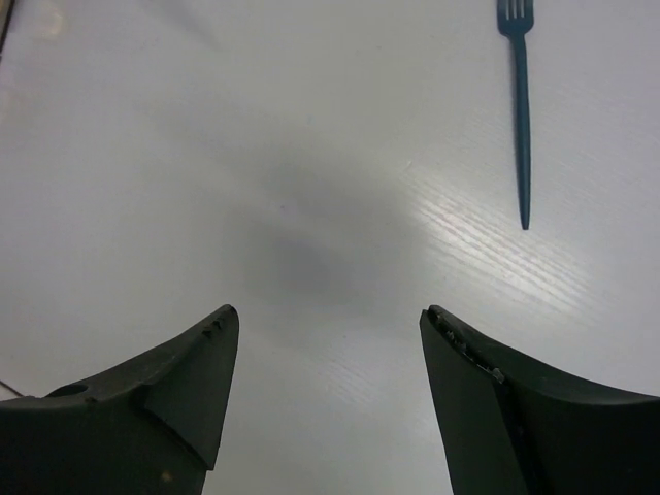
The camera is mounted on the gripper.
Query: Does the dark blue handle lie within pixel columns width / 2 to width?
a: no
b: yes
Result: b
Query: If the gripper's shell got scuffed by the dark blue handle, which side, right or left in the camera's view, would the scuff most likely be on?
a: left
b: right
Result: b
